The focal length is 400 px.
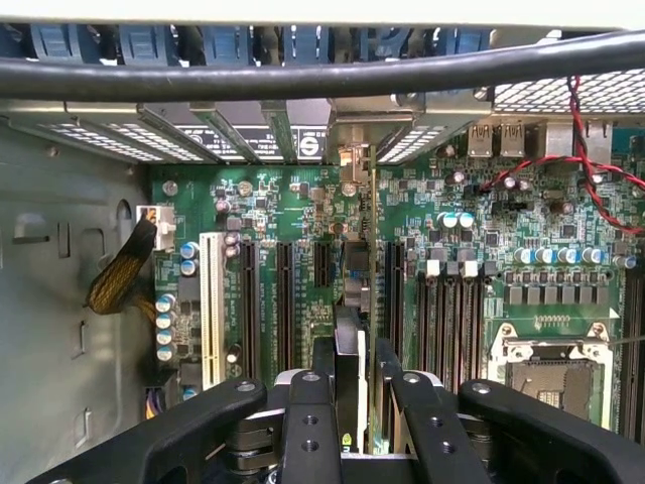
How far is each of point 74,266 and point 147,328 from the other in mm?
77

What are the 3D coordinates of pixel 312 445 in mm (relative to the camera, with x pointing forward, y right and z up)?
(80, -2, -40)

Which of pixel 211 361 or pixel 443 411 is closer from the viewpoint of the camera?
pixel 443 411

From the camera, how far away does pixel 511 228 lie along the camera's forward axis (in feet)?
0.754

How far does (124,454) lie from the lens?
0.076 meters

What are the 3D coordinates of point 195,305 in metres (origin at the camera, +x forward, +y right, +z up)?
(0.227, -0.073, -0.033)

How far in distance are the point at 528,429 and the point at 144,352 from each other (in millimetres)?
206

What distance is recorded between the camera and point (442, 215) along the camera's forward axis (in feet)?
0.738

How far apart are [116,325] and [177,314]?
3.5 centimetres

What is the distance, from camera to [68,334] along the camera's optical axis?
16.1 cm

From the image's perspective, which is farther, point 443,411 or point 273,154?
point 273,154

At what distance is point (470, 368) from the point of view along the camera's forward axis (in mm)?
232

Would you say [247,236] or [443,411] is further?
[247,236]

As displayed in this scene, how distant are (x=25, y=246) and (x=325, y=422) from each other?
0.121 m

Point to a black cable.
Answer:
(302,72)

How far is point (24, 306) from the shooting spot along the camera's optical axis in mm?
136

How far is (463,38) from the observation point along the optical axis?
0.322ft

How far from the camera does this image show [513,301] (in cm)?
22.8
